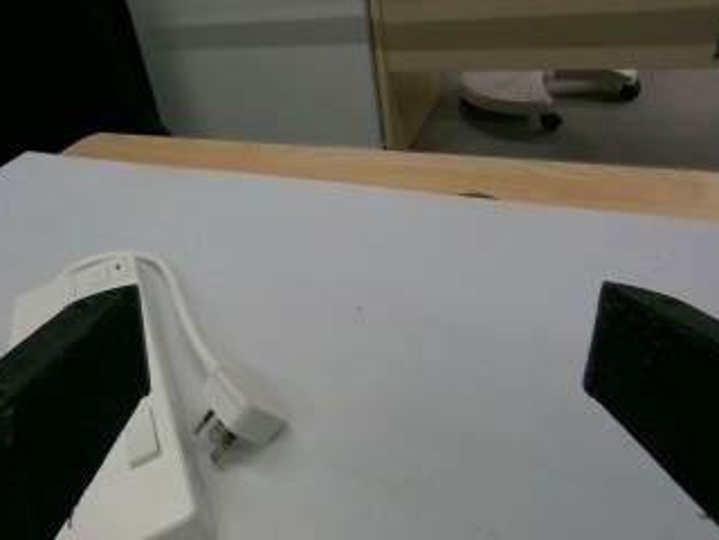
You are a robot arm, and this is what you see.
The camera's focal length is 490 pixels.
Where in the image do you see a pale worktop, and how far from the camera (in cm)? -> (477, 327), 28 cm
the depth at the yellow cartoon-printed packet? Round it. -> I can't spot any yellow cartoon-printed packet.
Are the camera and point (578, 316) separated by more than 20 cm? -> yes
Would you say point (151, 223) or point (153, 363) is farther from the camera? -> Farther: point (151, 223)
